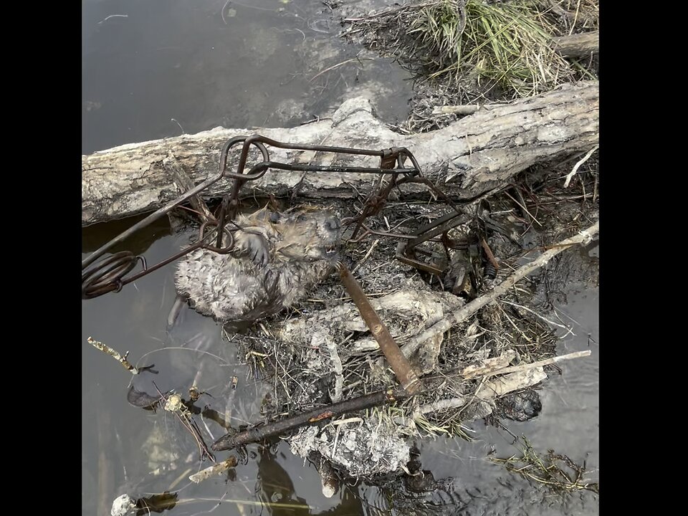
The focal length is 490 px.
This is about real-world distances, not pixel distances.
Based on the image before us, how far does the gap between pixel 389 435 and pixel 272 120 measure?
1.76 m

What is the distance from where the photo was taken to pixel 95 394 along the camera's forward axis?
2261mm

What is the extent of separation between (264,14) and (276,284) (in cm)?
183

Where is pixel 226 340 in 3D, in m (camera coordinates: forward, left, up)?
(2.39, 0.57, -0.40)

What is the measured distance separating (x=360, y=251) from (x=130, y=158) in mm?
1183

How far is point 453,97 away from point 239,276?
1756 mm

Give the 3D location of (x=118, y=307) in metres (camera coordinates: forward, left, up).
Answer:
(2.38, 1.09, -0.24)

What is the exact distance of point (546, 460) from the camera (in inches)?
88.9

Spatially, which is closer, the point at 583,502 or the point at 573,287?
the point at 583,502

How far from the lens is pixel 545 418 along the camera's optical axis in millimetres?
2325

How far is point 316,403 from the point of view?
7.34 ft

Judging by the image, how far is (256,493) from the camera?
2.21 meters

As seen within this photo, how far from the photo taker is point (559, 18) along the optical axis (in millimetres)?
3220

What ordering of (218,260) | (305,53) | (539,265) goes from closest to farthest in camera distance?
(218,260) < (539,265) < (305,53)

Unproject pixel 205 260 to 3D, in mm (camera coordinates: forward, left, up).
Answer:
(2029, 574, -11)

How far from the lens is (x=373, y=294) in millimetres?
2403

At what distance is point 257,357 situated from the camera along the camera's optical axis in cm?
237

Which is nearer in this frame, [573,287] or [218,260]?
[218,260]

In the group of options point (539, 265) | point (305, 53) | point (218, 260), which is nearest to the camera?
point (218, 260)

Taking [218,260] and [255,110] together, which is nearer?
[218,260]

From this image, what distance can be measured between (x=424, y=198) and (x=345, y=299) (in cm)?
69

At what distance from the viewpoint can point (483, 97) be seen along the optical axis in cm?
294

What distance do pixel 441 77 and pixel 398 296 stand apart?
58.6 inches
